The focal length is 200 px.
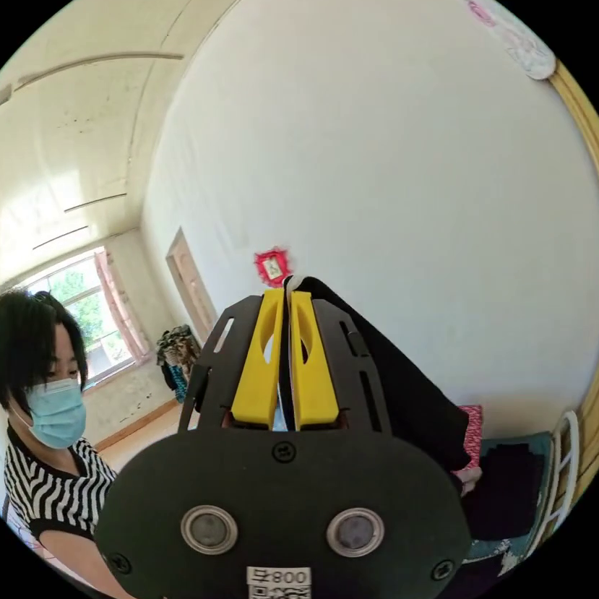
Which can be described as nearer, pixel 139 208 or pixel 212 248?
pixel 212 248

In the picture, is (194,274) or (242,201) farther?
(194,274)

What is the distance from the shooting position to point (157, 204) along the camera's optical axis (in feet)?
6.069

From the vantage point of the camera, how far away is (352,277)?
80.0cm

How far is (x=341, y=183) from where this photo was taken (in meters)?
0.675

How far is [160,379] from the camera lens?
8.842ft

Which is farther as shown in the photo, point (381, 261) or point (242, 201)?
point (242, 201)

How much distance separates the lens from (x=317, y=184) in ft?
2.409

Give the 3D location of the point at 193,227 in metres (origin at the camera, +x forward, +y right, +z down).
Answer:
(1.476, -0.881, -0.607)

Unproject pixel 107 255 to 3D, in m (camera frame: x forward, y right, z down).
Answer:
(2.291, -3.105, -0.711)

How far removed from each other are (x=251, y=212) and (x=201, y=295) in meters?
1.354

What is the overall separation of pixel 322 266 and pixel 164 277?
270.2 centimetres

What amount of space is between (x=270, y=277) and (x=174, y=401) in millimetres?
3160

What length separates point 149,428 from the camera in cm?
221.1

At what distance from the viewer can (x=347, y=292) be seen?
33.11 inches

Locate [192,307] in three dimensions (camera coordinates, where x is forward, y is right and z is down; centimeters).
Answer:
(236.5, -137.0, 10.7)

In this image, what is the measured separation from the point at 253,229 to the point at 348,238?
0.565 meters

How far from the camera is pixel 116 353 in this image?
237.0cm

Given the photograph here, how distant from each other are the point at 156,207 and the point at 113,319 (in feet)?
6.244

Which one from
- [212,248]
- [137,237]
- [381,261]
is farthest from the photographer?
[137,237]

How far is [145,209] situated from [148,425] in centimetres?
334.1

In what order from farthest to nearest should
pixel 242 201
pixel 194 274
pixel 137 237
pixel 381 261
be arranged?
1. pixel 137 237
2. pixel 194 274
3. pixel 242 201
4. pixel 381 261

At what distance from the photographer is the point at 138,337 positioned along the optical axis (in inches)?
98.73
